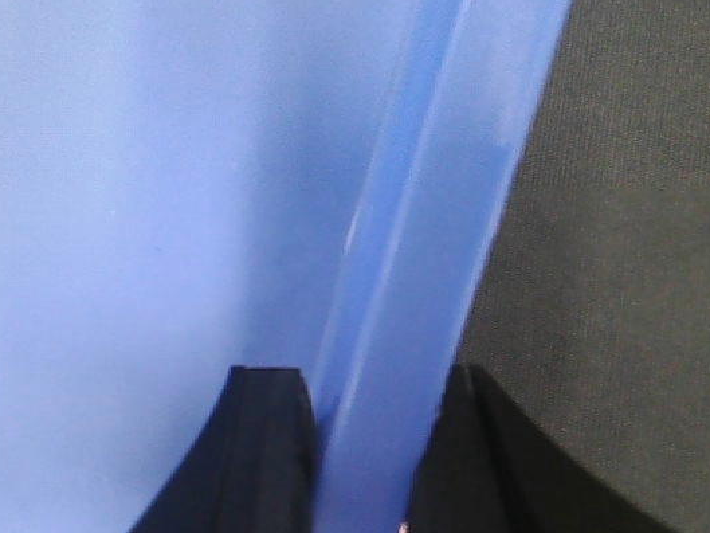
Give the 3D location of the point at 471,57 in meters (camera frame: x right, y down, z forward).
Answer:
(0.016, -0.030, 0.093)

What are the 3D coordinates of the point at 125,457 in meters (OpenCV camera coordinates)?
(-0.056, 0.046, 0.164)

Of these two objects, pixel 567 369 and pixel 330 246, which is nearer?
pixel 330 246

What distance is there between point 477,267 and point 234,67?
0.08 m

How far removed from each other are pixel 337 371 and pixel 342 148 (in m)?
0.06

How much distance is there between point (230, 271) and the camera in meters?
0.15

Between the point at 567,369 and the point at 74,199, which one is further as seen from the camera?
the point at 567,369

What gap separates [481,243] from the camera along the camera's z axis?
9.7cm

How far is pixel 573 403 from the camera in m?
0.29

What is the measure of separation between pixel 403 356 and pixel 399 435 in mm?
11

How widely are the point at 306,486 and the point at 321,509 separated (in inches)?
0.44

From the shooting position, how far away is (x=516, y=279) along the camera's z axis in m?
0.28

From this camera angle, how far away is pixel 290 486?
0.08 m

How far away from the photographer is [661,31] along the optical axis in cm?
27.4

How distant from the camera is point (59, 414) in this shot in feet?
0.53

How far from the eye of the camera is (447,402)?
98 millimetres

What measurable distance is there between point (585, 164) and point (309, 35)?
0.17 metres

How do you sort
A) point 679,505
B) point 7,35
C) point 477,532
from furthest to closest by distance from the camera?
point 679,505 → point 7,35 → point 477,532

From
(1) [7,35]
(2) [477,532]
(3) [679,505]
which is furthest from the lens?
(3) [679,505]

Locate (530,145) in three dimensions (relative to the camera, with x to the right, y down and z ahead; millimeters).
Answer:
(79, -54, 297)

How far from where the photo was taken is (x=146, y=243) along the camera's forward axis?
0.15 meters

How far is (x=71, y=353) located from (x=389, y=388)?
0.311 ft

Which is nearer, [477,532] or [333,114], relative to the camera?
[477,532]
